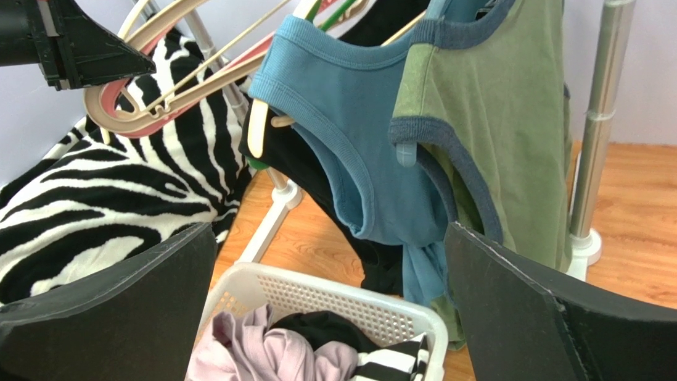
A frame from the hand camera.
1. Let me know how far beyond the spot at <446, 8> the spot at <221, 199> sits along the viewing direction.
A) 4.7 in
B) 49.6 in
C) 10.4 in
D) 22.7 in
D) 22.7 in
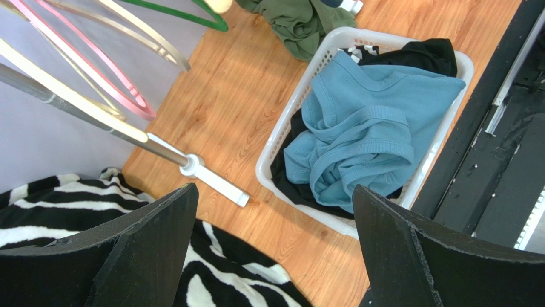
2. Let me know how far beyond the spot at <350, 131> the spot at <475, 80> sits along the viewing direction.
A) 2.9 in
B) 5.9 in
B) 5.9 in
